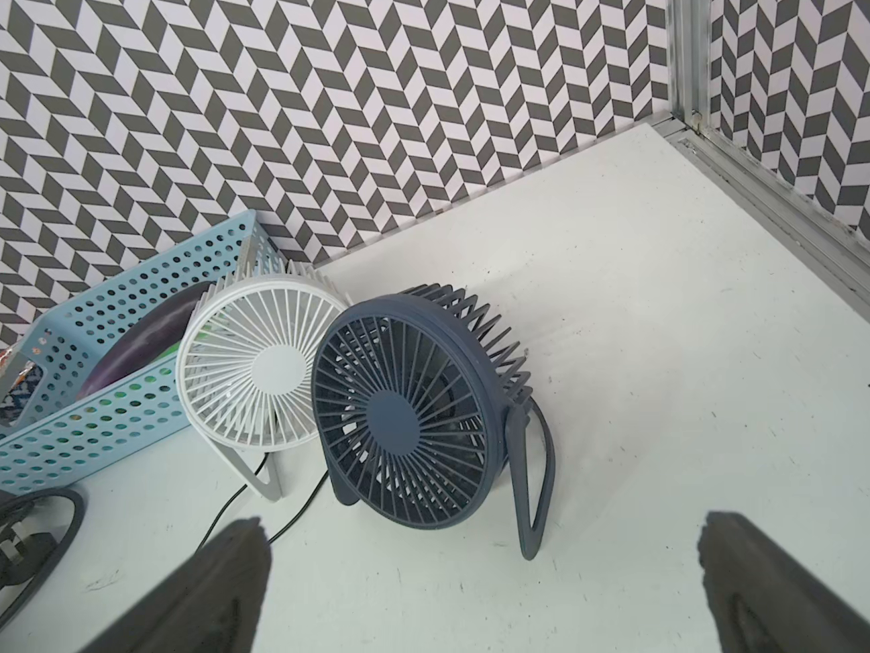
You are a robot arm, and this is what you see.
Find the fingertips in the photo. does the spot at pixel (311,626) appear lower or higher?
lower
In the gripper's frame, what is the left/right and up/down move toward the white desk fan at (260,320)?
left by 14.3 cm and down by 8.5 cm
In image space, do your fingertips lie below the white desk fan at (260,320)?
yes
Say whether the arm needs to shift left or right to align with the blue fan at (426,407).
left
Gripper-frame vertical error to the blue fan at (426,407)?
down by 8.0 cm
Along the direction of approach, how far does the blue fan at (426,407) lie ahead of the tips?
12.3 cm
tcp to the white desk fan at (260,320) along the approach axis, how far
20.9 cm
